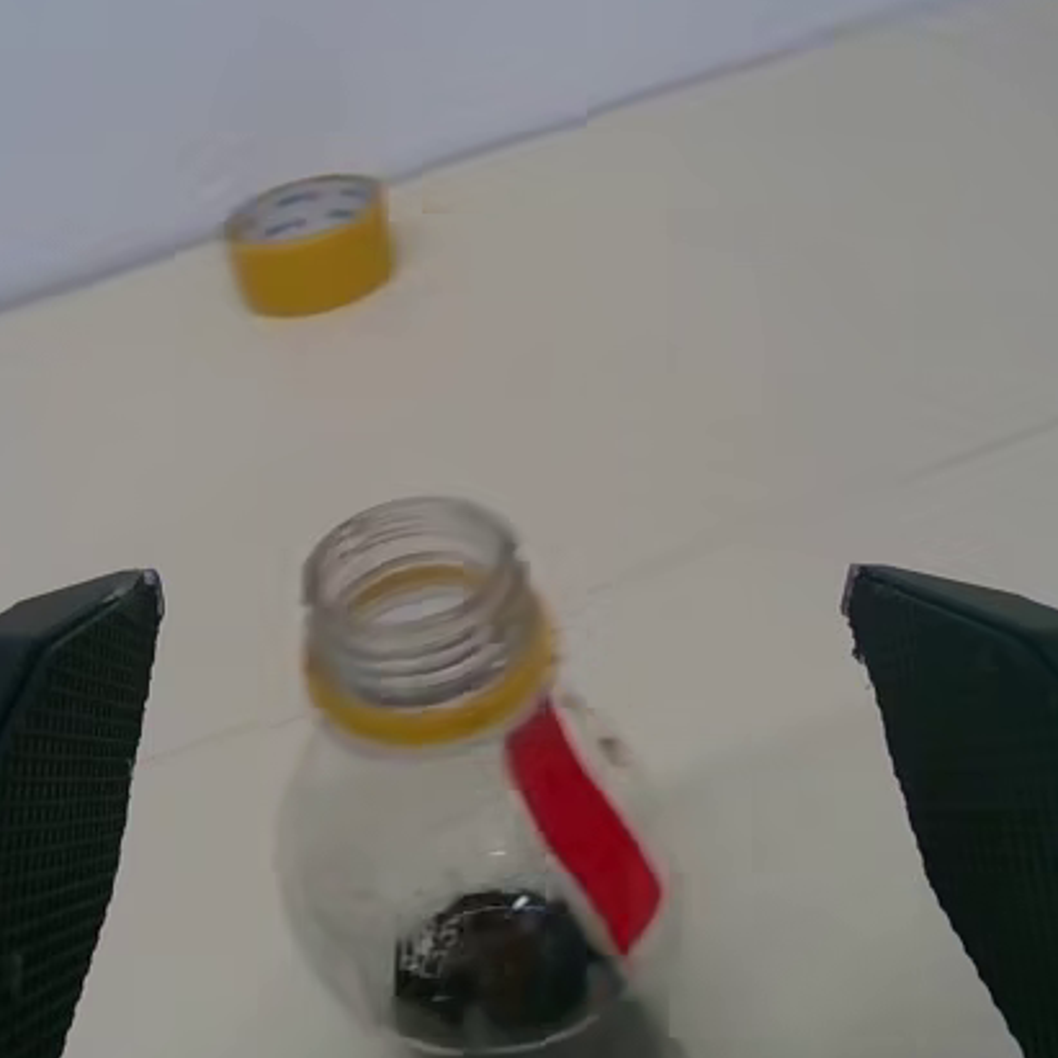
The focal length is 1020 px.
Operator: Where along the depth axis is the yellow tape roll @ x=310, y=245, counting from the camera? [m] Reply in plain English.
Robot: The yellow tape roll @ x=310, y=245 appears at a camera distance of 0.520 metres.
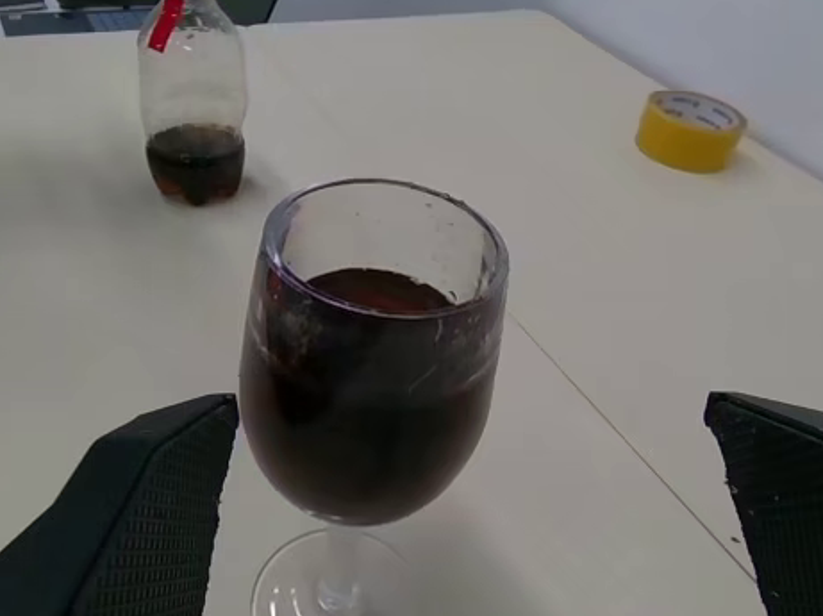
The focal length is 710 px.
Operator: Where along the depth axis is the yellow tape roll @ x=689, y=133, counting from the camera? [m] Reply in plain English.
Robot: The yellow tape roll @ x=689, y=133 appears at a camera distance of 0.602 metres.
